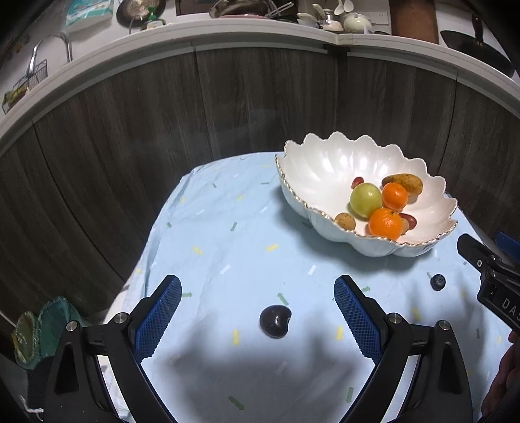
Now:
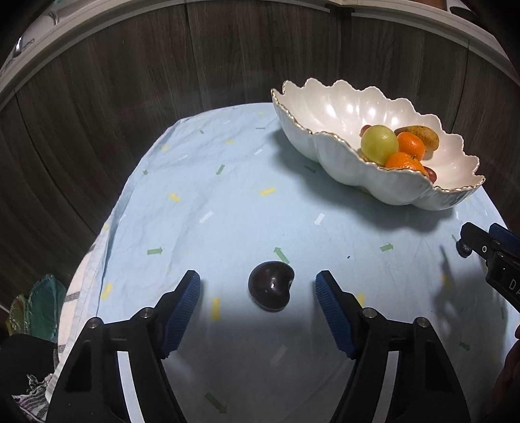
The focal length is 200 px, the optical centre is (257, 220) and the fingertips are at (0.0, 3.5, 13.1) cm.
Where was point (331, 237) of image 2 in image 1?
[321, 283]
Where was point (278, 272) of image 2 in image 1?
[280, 312]
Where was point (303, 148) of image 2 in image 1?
[300, 212]
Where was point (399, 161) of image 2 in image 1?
[380, 217]
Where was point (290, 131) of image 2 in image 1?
[289, 198]
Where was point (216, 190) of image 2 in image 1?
[231, 246]
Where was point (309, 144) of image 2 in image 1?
[304, 211]
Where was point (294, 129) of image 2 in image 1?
[292, 198]
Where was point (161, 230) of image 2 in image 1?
[189, 278]
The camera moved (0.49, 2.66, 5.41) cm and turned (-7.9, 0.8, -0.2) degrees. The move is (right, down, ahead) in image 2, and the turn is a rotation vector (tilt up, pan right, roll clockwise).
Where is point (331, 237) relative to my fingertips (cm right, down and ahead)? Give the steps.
In image 1: (321, 283)
Lens distortion: too large to triangulate
Depth by eye ≈ 15.3 cm
Right of the camera ≈ 5.9 cm
Down from the camera ≈ 1.3 cm
From the fingertips = (right, down, depth) - fingertips = (5.9, 1.3, 15.3) - (0.0, 3.5, 13.1) = (5.9, -2.2, 2.2) cm
Is that point where the fingertips would close? no
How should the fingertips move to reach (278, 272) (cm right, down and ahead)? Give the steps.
In image 1: (280, 312)
Lens distortion: small
Without the rotation = (280, 312) rotated by (7.9, -0.8, 0.2) degrees = (276, 280)
Shift in y = 280 - 272 = 8 px, too small to triangulate
Depth by eye ≈ 11.4 cm
Right of the camera = (x - centre x) × depth / focal length = (278 - 257) × 11.4 / 200 = 1.2 cm
Down from the camera = (y - centre y) × depth / focal length = (272 - 220) × 11.4 / 200 = 3.0 cm
From the fingertips = (right, down, depth) - fingertips = (1.2, 3.0, 11.4) - (0.0, 3.5, 13.1) = (1.2, -0.5, -1.7) cm
Is that point where the fingertips would close? yes
